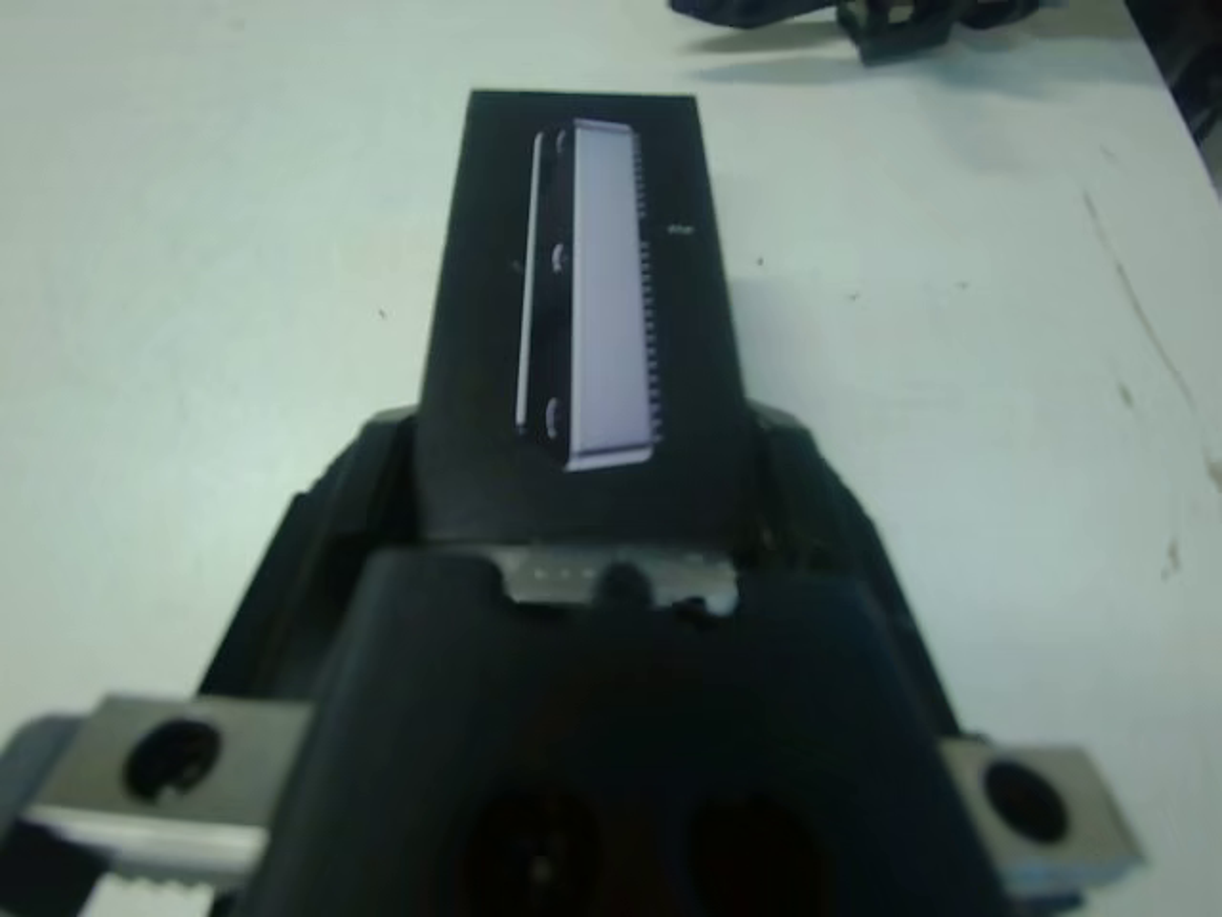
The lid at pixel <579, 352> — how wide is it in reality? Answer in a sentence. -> That'd be about 5.5 cm.
